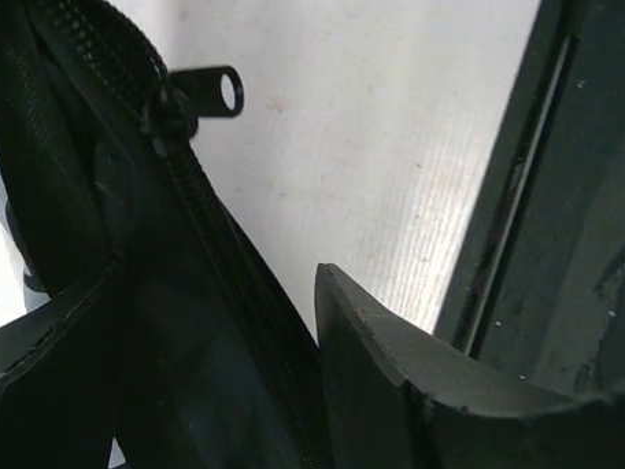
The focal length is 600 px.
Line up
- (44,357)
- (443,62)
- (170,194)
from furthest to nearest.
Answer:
(443,62) → (170,194) → (44,357)

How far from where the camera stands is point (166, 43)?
1.118 ft

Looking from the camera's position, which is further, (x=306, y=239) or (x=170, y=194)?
(x=306, y=239)

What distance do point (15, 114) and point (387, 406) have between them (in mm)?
79

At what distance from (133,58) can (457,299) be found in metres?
0.296

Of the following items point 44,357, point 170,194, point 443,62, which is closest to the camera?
point 44,357

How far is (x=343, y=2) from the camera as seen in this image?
1.108ft

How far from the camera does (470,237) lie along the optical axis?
358mm

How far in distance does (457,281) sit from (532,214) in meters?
0.057

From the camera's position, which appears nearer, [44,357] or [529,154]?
[44,357]

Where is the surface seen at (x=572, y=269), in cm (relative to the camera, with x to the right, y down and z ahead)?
(14.7, 1.9, 35.9)

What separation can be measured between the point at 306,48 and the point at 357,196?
3.58 inches

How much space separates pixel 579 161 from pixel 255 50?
0.637 feet

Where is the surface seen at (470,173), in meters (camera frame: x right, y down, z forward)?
(0.090, -0.035, 0.352)

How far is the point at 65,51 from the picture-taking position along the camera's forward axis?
9.1 cm

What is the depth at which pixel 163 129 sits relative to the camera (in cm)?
10.2

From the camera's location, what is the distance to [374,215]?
0.355 metres

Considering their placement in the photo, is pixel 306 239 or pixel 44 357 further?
pixel 306 239

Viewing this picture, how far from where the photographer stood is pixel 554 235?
1.172ft

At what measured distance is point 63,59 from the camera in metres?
0.092

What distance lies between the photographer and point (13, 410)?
74 millimetres

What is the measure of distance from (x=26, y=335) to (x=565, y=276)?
0.328 meters

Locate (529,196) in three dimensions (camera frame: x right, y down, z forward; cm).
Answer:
(12.3, -2.2, 35.5)
